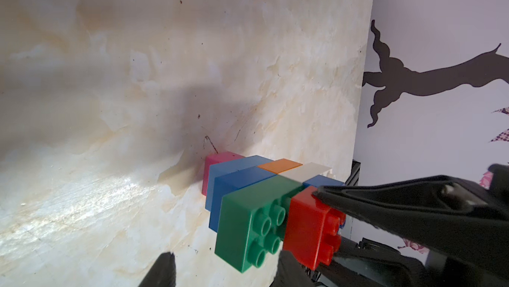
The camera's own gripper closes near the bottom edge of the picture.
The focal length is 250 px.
lateral correction for the blue oblong plastic brick at (244,177): right
measured depth of the blue oblong plastic brick at (244,177) (centimeters): 16.5
the orange brick at (276,166) or the green brick at (254,208) closer to end-of-arm tool: green brick
